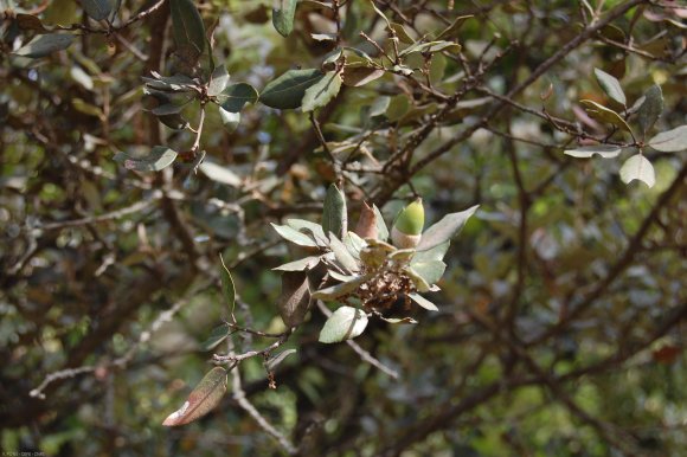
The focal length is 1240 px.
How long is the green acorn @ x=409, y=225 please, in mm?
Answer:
22 millimetres
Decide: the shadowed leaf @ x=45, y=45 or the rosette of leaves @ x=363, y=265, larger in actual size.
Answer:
the rosette of leaves
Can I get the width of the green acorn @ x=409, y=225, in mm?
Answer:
12 millimetres
